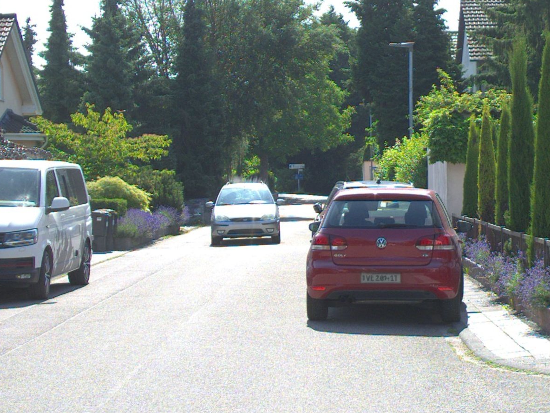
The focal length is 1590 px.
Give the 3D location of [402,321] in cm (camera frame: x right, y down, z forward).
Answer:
(145, 129, 1804)

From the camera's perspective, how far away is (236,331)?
1647 centimetres

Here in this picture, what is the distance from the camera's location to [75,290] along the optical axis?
23.7 metres

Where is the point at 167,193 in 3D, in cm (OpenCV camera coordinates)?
(-317, -39, 4730)

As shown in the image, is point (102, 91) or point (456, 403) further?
point (102, 91)

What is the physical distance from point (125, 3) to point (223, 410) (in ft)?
172

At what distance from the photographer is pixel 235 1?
216 ft

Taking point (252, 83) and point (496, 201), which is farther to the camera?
point (252, 83)

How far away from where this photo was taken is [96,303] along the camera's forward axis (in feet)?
68.5

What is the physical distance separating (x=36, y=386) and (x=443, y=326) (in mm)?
6192

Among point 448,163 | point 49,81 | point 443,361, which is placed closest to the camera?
point 443,361

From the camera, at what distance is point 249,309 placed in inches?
760

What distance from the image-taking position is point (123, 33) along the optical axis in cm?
5974

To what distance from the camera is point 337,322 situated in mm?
17785

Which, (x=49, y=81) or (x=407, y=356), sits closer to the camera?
(x=407, y=356)

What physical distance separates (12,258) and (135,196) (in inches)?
831

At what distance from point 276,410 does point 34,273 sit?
11.1 m

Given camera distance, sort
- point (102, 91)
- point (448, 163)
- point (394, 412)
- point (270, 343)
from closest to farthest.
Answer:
point (394, 412), point (270, 343), point (448, 163), point (102, 91)

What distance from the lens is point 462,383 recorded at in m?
12.5

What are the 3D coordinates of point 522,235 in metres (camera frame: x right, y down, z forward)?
(3.07, 0.36, 19.71)

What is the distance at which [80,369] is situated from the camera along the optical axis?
44.3 feet

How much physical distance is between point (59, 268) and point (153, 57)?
136ft

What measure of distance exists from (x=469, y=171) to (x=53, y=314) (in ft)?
38.1
